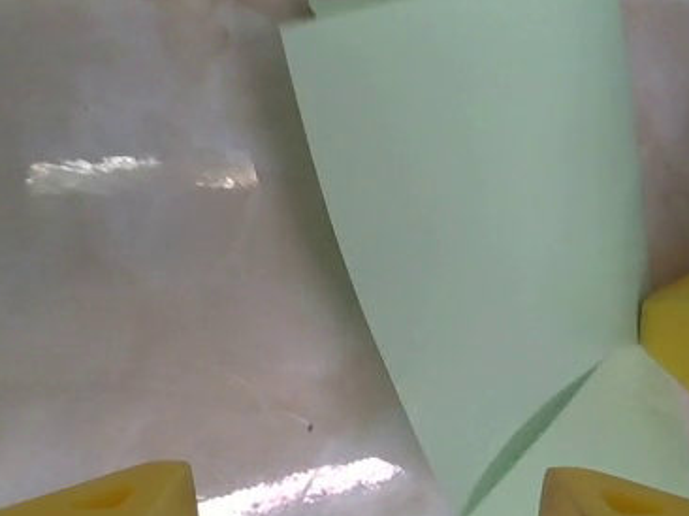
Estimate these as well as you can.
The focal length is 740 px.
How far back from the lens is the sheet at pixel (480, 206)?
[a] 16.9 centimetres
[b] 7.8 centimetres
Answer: a
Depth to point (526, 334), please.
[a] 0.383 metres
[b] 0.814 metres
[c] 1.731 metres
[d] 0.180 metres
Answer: d
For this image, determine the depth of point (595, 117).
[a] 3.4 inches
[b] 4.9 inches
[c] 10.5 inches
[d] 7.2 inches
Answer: d
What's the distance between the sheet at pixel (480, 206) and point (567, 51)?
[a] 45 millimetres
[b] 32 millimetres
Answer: a
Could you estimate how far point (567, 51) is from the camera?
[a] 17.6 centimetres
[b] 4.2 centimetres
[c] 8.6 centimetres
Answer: a
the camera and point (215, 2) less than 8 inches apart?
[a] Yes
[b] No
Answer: a
